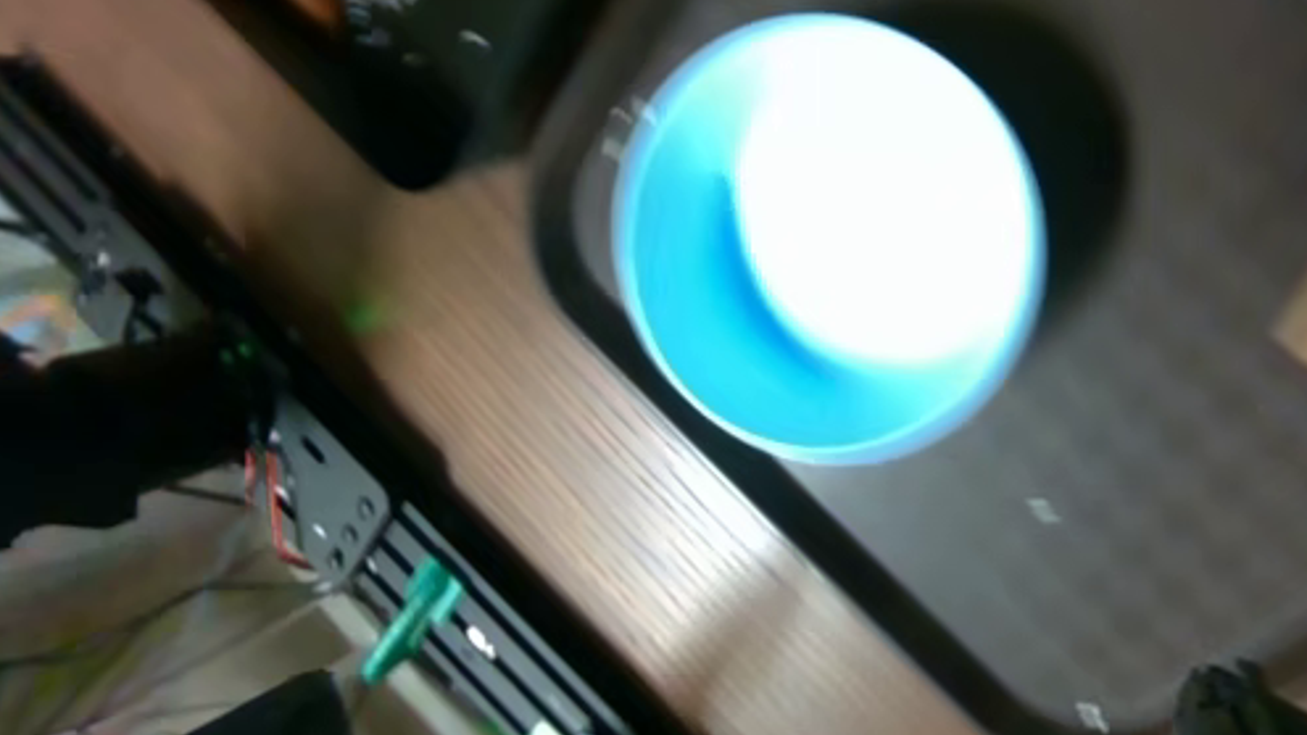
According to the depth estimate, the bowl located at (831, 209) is 27.6 centimeters from the camera.
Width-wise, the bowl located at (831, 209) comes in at 12.5 centimeters.
